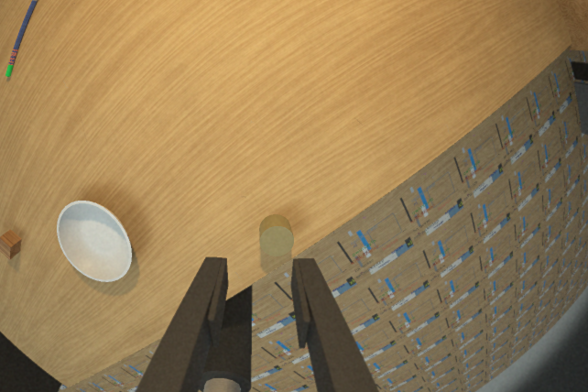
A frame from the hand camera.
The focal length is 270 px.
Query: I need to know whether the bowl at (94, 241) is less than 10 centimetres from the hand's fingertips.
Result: No.
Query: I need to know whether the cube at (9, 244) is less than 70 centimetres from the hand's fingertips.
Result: Yes.
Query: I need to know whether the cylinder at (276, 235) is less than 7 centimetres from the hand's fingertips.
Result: No.
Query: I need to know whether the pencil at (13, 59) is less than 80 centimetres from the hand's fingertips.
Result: Yes.
